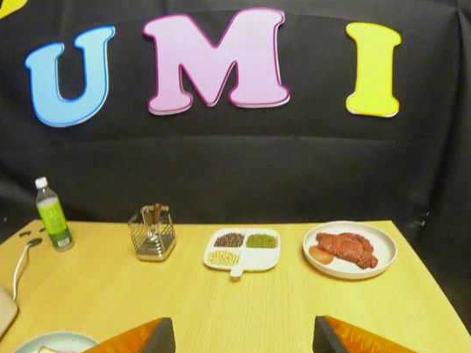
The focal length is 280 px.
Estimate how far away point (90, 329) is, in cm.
39.1
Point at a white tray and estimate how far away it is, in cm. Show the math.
Location: (256, 257)
Endpoints: (203, 253), (280, 253)
Size in pixels = 280 - 203 = 77 px
True size: about 16.1 cm
Distance = focal length * true size / size in pixels = 280 * 16.1 / 77 = 58.5 cm
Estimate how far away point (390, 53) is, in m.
0.577
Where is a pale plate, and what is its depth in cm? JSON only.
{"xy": [341, 268], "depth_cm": 51.0}
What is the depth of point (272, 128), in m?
0.691
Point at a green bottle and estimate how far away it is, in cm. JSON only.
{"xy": [48, 201], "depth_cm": 58.9}
